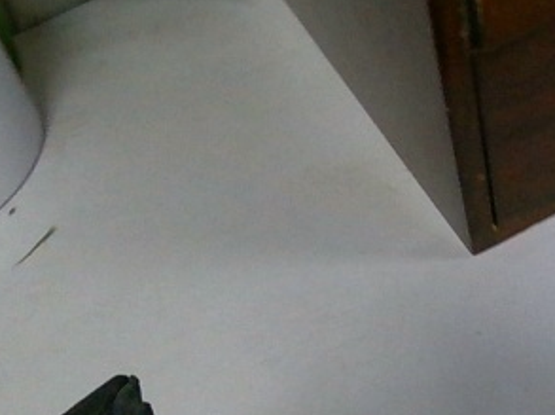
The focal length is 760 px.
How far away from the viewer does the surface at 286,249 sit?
Measured from the camera, the surface at 286,249 is 37.5 cm away.
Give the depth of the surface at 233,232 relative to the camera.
Measured from the camera, the surface at 233,232 is 39.4 cm away.
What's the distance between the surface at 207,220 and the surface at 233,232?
The distance from the surface at 207,220 to the surface at 233,232 is 1.9 cm.
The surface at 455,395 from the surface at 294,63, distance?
The 3D distance between the surface at 455,395 and the surface at 294,63 comes to 24.6 cm.
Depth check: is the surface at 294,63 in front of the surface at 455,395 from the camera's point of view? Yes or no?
no
